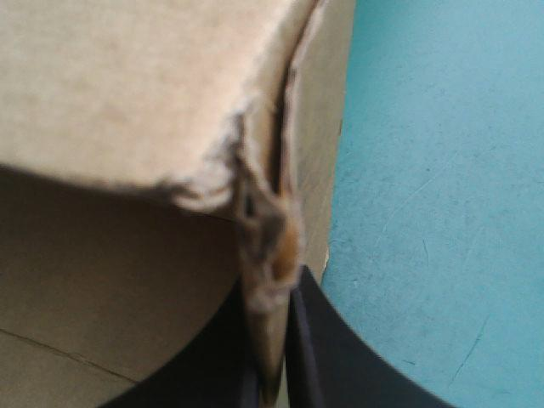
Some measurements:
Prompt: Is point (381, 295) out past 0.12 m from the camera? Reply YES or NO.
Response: YES

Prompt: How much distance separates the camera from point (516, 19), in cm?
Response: Point (516, 19) has a depth from the camera of 33.9 cm.

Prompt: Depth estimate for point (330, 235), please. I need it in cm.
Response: The range from the camera to point (330, 235) is 25.7 cm.

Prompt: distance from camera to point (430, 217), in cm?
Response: Looking through the camera, point (430, 217) is about 25.9 cm away.

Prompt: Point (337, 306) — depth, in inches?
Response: Point (337, 306) sits 9.2 in from the camera.

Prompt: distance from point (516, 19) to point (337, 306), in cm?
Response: As the crow flies, point (516, 19) to point (337, 306) is 27.6 cm.

